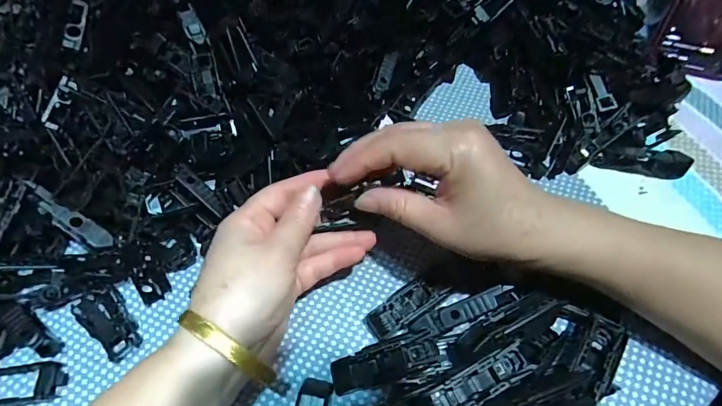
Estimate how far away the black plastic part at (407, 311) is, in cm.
26.1
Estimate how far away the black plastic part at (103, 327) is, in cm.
25.8
